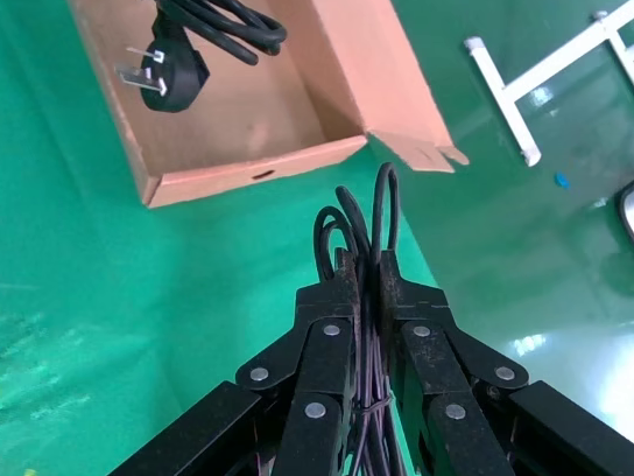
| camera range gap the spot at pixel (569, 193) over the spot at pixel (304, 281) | 133.8 cm. |
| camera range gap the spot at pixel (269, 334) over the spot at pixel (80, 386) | 6.8 cm. |
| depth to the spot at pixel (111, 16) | 39.8 cm. |
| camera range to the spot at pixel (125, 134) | 35.9 cm. |
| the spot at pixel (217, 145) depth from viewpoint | 41.0 cm. |
